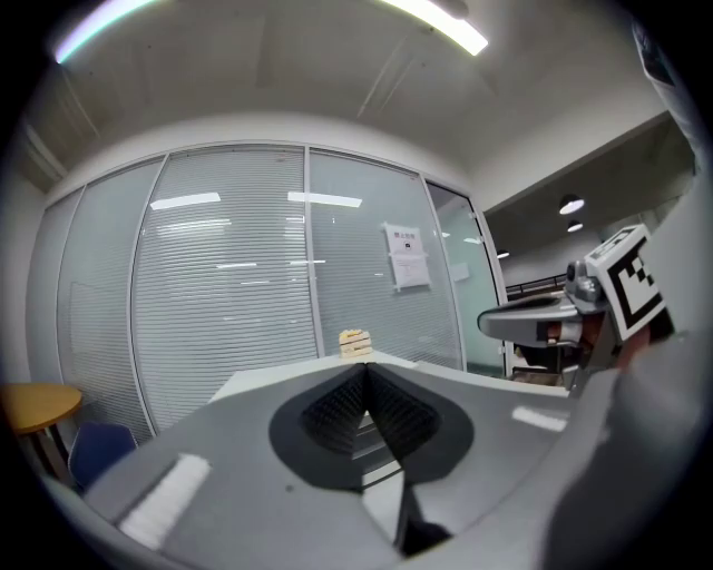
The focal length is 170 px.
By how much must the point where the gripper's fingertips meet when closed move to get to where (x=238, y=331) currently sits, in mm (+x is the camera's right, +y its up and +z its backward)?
(-585, -180, -587)

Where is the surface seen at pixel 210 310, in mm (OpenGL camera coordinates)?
(-726, -132, -661)

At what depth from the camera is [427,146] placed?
1616 mm

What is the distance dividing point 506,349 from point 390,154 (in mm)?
2395

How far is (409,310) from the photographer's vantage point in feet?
3.521

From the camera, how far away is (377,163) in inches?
49.08

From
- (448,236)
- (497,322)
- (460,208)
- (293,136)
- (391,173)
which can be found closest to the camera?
(497,322)

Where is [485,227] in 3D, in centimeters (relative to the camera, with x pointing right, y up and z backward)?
(156.9, 68.9, -173.0)

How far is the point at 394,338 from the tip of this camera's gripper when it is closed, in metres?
0.958

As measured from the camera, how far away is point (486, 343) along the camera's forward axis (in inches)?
65.08

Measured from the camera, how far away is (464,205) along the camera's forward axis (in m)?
1.745

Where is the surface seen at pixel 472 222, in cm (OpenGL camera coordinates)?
(139.8, 74.7, -174.8)

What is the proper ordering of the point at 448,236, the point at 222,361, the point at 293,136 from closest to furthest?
1. the point at 222,361
2. the point at 293,136
3. the point at 448,236

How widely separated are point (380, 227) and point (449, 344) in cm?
101.4

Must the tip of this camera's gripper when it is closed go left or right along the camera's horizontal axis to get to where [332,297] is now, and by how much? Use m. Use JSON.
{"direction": "left", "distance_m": 0.148}

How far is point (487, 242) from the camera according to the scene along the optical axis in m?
1.684

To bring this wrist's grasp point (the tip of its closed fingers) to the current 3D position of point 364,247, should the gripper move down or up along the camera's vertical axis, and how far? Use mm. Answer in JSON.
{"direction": "up", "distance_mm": 278}

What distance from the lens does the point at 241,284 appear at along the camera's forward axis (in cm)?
74.3

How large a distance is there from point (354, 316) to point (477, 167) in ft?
8.363

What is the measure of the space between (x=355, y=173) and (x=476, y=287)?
1.549 meters

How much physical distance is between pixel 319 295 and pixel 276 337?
30.6 cm

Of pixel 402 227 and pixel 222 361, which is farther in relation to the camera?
pixel 402 227

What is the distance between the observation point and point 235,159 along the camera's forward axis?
83.0 cm

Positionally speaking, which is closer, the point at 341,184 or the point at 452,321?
the point at 341,184

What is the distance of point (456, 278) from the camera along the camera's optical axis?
138.9 centimetres

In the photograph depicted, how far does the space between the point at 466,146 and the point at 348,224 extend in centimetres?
243.8

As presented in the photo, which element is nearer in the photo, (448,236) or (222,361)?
(222,361)
